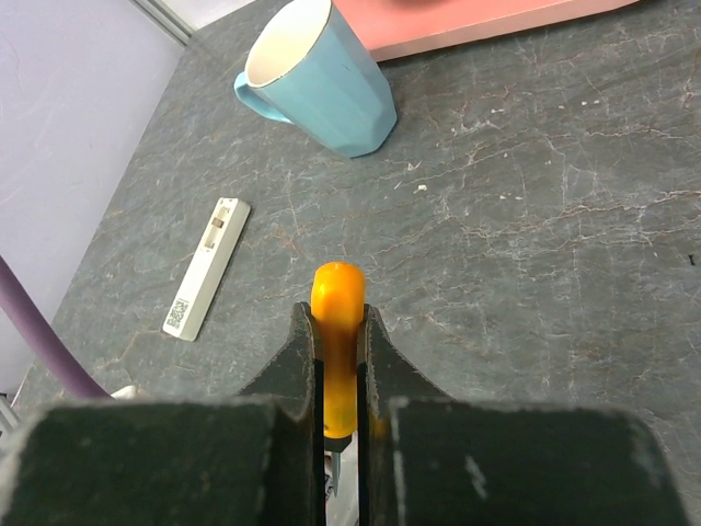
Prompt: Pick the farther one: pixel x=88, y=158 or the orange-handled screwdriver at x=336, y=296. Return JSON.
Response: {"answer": "pixel x=88, y=158"}

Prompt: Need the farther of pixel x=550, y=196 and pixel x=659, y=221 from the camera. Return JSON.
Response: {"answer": "pixel x=550, y=196"}

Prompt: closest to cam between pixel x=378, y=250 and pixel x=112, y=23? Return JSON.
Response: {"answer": "pixel x=378, y=250"}

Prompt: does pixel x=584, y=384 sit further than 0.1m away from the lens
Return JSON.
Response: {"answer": true}

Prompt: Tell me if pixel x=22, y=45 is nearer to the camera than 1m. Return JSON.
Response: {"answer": true}

